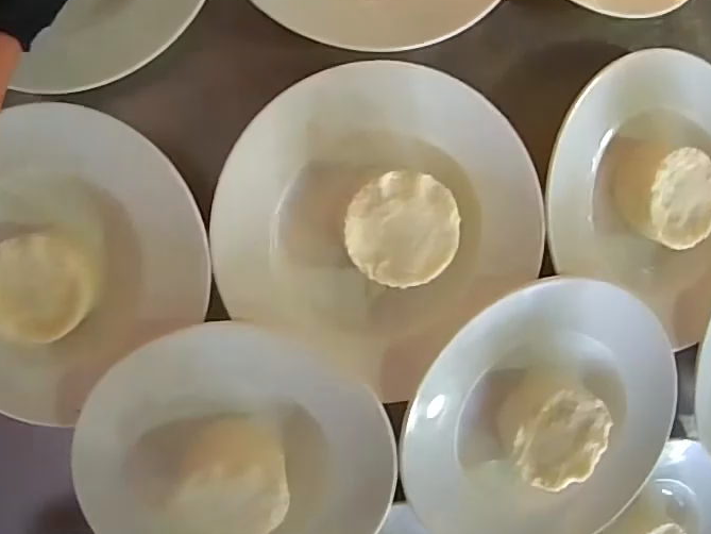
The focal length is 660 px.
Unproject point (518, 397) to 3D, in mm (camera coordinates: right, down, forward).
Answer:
(145, 113, 553)

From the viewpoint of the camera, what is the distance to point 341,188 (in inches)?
18.97

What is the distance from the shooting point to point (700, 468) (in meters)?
0.587

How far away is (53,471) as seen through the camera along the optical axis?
55.7 cm

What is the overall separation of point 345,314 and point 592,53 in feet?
1.067

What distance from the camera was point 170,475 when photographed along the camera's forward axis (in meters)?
0.500

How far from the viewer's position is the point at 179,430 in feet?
1.615

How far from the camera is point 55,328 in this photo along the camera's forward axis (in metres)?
0.451

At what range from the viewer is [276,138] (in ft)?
1.539

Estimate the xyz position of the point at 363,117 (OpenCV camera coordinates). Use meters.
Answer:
(0.008, -0.110, 0.477)

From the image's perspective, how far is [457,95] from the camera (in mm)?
481

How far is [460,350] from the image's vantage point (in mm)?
496

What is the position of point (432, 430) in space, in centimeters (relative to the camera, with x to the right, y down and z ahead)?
(6.4, 12.8, 50.5)

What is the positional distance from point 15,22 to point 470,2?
0.326 metres
